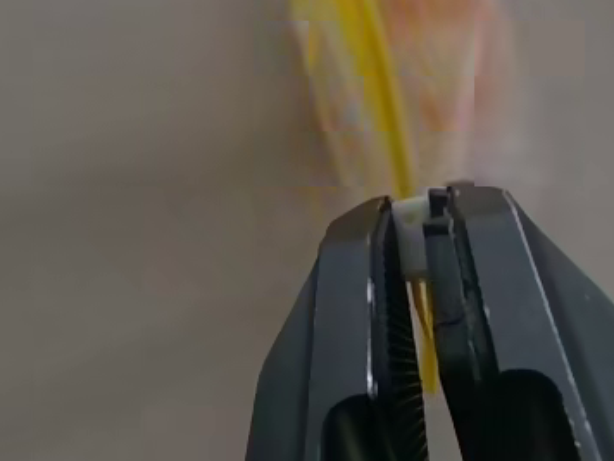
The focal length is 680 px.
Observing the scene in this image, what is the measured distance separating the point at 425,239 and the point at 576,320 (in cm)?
2.3

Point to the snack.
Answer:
[421,6]

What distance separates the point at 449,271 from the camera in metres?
0.076

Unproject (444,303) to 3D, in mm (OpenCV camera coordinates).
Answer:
(15, 8, 74)

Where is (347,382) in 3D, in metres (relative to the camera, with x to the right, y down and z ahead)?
(0.004, 0.014, 0.067)

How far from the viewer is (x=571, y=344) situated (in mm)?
64

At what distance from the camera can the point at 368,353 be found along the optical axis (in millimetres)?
69

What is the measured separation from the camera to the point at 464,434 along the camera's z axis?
69 millimetres

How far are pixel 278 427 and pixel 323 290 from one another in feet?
0.053

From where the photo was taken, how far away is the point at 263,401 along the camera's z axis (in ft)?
0.229

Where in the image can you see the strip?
(332, 6)

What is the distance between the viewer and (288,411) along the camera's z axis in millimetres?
68

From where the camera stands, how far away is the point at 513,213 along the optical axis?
3.13 inches

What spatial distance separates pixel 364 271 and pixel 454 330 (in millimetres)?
13

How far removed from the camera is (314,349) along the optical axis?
2.78 inches
